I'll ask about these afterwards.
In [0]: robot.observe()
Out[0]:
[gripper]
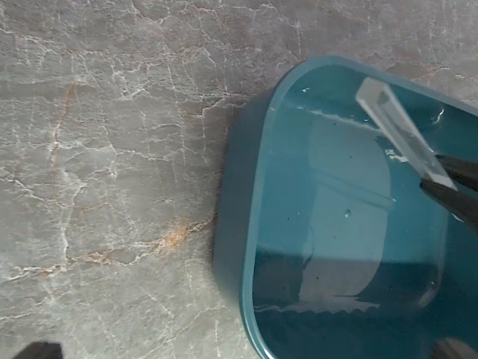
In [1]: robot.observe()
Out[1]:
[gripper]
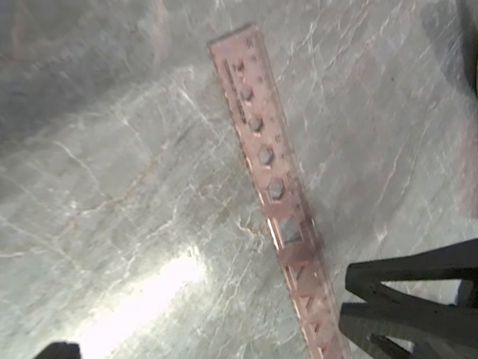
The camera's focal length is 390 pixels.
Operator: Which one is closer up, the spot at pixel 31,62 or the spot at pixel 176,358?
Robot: The spot at pixel 31,62, I think.
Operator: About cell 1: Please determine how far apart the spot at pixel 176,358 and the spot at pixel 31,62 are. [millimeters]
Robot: ~129mm
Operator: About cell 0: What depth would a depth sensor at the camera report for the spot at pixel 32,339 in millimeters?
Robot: 212mm, roughly.
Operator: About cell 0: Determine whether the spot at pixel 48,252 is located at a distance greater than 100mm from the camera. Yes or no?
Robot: Yes.
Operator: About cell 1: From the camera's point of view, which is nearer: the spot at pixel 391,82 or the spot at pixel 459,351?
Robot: I'd say the spot at pixel 459,351.
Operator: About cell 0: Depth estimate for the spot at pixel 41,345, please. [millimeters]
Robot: I'd say 92mm.
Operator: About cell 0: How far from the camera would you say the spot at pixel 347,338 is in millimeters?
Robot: 267mm.
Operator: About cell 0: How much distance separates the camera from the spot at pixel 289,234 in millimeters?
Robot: Somewhere near 283mm.
